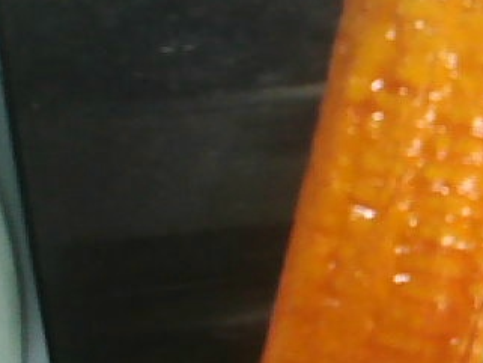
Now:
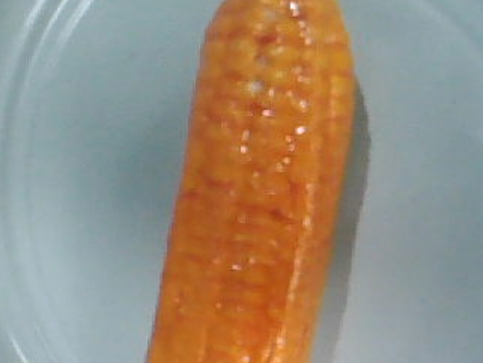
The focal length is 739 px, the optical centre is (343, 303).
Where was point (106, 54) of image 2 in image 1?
out of view
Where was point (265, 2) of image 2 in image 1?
out of view
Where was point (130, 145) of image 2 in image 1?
out of view
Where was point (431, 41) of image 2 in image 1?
out of view
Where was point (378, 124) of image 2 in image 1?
out of view
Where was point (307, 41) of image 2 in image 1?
out of view
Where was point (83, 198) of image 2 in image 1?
out of view
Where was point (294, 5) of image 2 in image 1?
out of view
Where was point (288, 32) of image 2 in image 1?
out of view
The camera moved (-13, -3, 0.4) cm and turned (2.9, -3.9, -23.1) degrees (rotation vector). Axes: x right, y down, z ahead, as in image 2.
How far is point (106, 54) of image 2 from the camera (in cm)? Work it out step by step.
Same point in image 1: out of view, so can't triangulate
Estimated depth ≈ 20.2 cm
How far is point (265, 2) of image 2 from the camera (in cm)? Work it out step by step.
Same point in image 1: out of view, so can't triangulate
Estimated depth ≈ 15.9 cm
